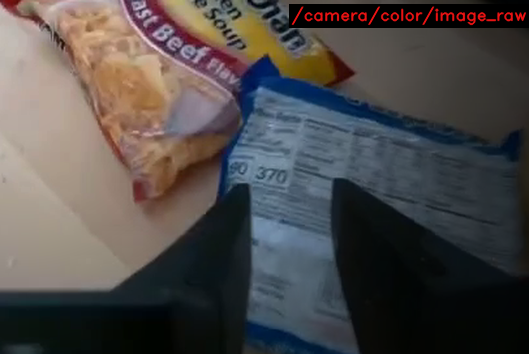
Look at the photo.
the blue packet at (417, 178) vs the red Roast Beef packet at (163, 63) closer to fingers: The blue packet.
